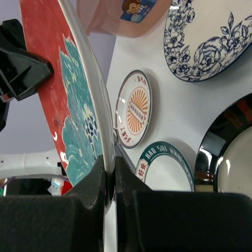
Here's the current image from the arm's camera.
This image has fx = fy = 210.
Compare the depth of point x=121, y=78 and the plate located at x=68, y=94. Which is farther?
point x=121, y=78
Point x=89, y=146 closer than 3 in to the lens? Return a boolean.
false
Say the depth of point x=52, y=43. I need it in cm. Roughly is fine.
approximately 18 cm
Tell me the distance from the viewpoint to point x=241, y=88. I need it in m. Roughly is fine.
approximately 0.28 m
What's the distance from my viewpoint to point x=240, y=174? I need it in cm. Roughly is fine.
approximately 27 cm
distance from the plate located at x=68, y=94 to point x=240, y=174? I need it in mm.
approximately 230 mm
